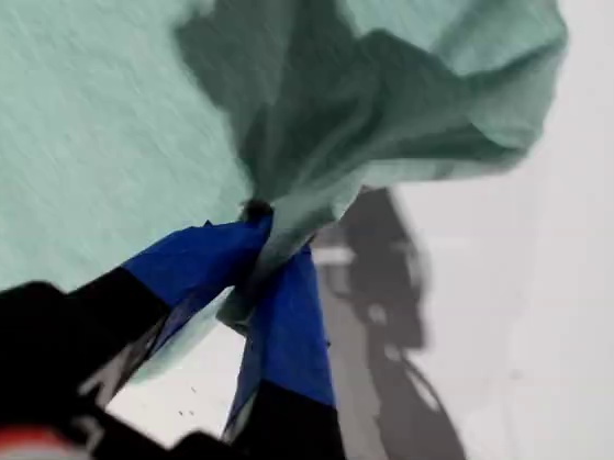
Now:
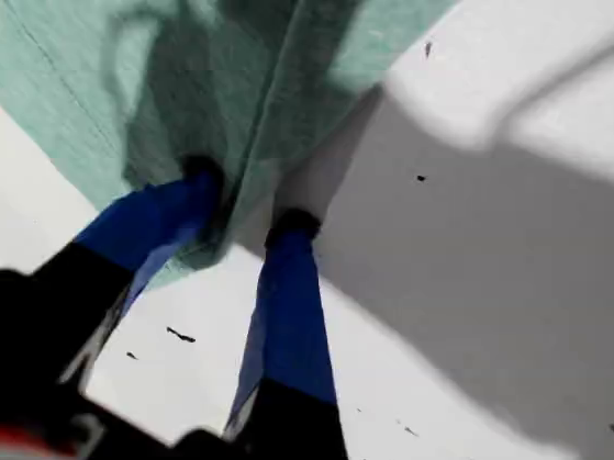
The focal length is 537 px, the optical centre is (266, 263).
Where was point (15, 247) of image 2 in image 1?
out of view
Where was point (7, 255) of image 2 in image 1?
out of view
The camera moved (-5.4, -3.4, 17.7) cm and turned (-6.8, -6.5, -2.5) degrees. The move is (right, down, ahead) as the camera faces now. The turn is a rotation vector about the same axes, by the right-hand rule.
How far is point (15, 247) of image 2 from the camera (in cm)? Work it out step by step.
Match in image 1: out of view, so can't triangulate
Depth by eye ≈ 20.8 cm
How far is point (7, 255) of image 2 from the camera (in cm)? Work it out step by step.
Match in image 1: out of view, so can't triangulate
Depth by eye ≈ 21.4 cm
